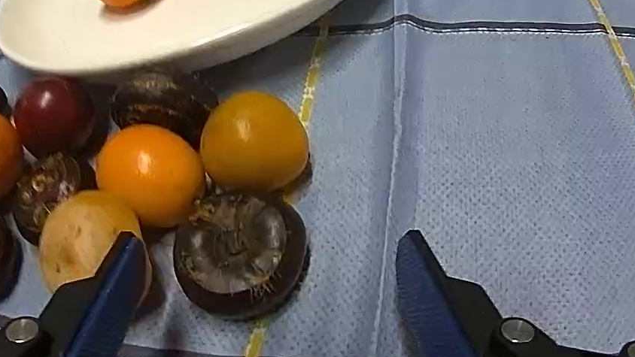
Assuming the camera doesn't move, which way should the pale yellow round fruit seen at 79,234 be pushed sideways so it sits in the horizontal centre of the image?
right
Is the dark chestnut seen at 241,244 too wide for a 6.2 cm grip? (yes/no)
no
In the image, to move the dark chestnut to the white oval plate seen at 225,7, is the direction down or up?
up
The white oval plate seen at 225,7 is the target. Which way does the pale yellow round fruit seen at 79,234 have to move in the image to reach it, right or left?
right
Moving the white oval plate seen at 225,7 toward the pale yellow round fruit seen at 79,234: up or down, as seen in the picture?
down
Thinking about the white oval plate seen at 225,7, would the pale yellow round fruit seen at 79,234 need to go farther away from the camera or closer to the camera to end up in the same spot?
farther
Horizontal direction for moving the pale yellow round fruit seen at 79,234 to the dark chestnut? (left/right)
right
